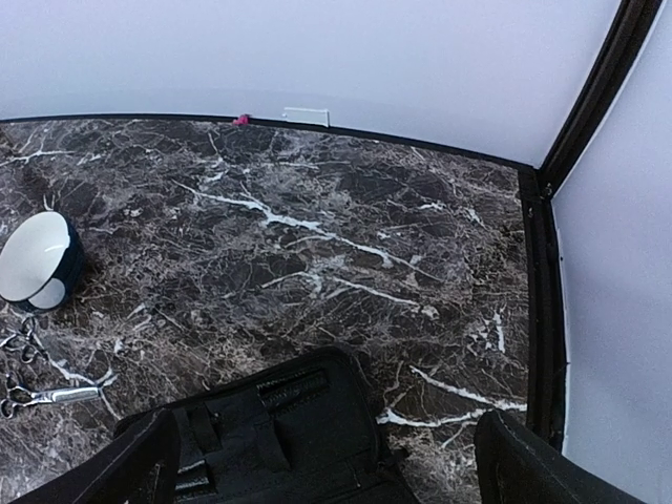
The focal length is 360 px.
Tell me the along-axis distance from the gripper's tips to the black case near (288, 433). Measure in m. About 0.112 m.
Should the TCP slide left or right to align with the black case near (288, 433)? left
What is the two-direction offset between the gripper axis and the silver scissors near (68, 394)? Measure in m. It's 0.259 m left and 0.160 m down.
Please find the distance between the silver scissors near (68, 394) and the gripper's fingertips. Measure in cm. I'd put it at 33.0 cm.
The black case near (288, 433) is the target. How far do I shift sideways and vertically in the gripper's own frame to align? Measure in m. The gripper should go 0.031 m left and 0.155 m down.
